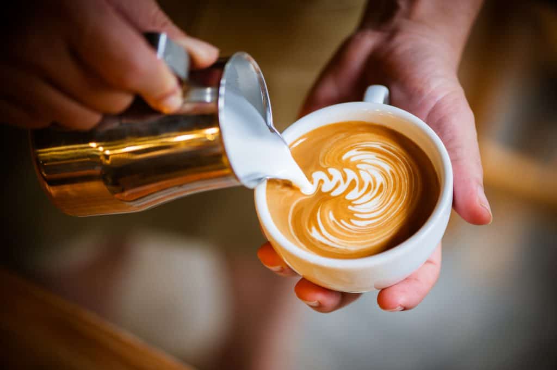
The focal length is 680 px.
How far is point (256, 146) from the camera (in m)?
0.35
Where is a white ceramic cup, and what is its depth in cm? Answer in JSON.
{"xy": [392, 257], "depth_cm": 33.0}
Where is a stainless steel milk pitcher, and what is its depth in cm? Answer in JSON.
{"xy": [153, 142], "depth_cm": 31.7}
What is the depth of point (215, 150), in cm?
31.1
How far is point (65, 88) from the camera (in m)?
0.31
